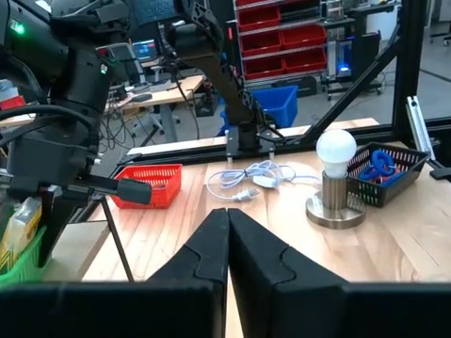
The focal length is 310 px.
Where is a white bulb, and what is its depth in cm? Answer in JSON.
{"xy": [336, 144], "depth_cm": 47.0}
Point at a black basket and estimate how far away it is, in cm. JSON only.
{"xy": [377, 195], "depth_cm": 51.6}
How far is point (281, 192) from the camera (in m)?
0.63
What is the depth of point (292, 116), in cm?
208.9
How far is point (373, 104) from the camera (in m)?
3.29
